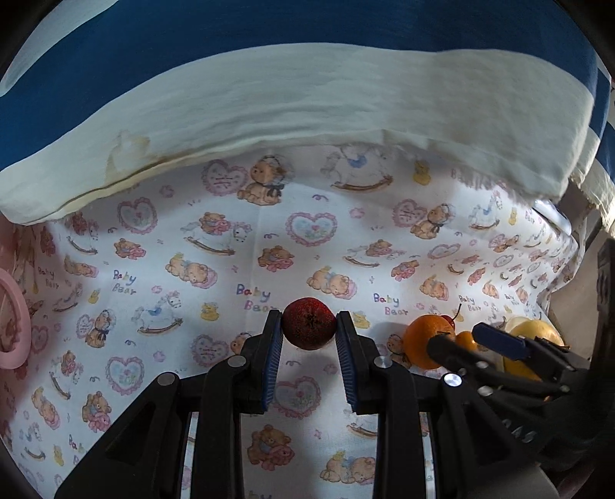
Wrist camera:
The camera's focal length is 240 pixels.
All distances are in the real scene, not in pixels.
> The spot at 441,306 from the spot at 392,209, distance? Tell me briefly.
About 15.4 centimeters apart.
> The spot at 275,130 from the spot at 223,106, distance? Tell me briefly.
About 2.3 centimeters apart.
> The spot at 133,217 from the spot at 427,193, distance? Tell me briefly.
About 21.7 centimeters apart.
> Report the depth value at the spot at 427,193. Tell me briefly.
Close to 15.1 centimeters.
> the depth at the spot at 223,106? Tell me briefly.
Around 7.1 centimeters.
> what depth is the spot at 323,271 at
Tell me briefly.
The spot at 323,271 sits about 21.7 centimeters away.
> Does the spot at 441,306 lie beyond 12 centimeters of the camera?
yes
